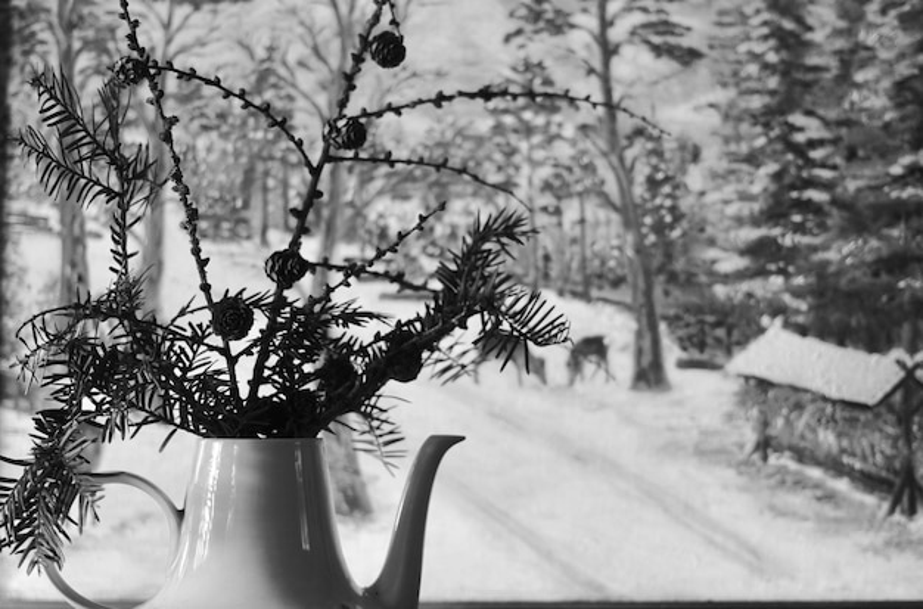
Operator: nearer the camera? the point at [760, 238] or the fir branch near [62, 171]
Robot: the fir branch near [62, 171]
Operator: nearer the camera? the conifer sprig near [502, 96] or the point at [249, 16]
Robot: the conifer sprig near [502, 96]
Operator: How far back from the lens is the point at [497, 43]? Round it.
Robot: approx. 1.7m
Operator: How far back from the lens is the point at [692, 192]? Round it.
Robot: approx. 1.7m
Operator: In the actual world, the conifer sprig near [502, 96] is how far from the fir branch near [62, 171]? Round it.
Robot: approx. 0.3m
